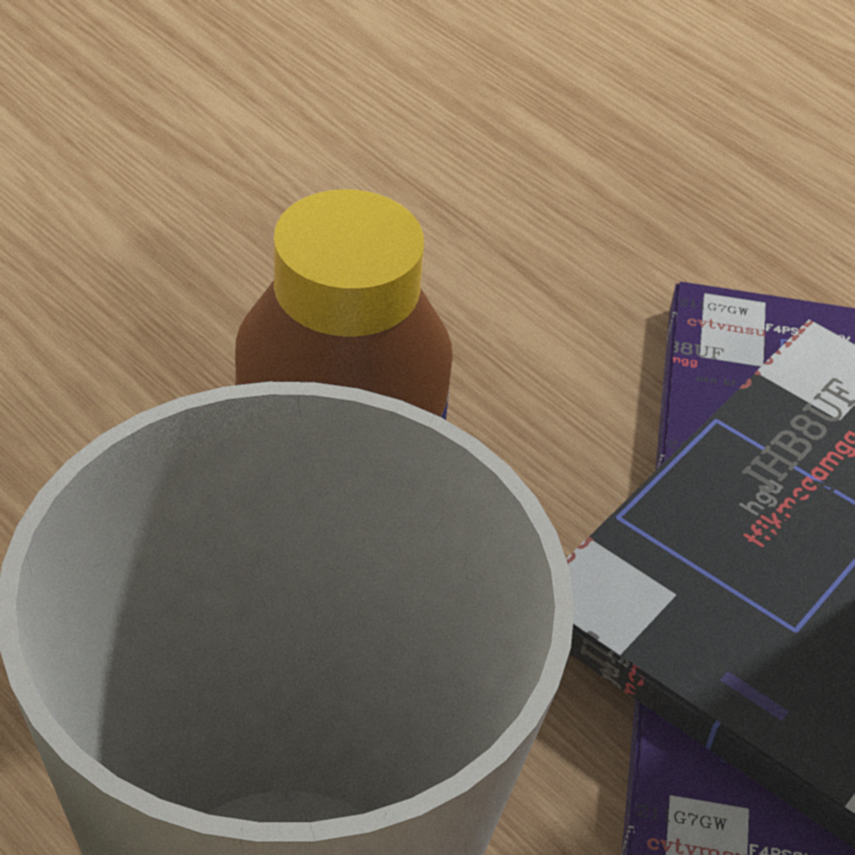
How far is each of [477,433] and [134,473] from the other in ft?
0.544

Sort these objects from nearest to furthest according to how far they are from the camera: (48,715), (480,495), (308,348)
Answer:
(48,715)
(480,495)
(308,348)

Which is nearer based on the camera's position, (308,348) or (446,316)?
(308,348)

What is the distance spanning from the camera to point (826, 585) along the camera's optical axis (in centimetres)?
40.0

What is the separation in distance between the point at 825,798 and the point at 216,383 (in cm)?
19.1

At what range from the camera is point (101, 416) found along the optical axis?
44.8cm

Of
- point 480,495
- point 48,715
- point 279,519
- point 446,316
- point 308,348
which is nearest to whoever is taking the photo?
point 48,715

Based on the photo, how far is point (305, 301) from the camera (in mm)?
344

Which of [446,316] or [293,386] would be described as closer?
[293,386]

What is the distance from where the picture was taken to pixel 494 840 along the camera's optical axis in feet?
1.223

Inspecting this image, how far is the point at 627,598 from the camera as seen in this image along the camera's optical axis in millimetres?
393

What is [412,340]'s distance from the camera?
0.357m

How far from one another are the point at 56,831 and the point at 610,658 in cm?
12.4

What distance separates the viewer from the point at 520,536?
0.292 m

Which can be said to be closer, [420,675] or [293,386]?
[293,386]

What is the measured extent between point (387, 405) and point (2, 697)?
13.8cm

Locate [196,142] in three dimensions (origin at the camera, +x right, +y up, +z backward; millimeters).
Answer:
(-70, 86, -527)

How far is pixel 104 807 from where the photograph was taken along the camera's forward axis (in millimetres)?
253

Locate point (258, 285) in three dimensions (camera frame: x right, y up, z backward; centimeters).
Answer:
(-4.7, 4.0, -48.6)

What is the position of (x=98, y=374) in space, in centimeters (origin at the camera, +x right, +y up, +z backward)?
(-8.6, 1.4, -45.9)

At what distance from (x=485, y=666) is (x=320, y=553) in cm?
3.9

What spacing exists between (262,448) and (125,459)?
0.026 metres

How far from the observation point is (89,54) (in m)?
0.554
